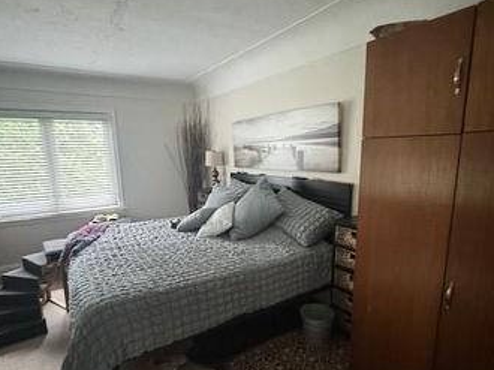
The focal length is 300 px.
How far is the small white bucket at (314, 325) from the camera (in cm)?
229.1
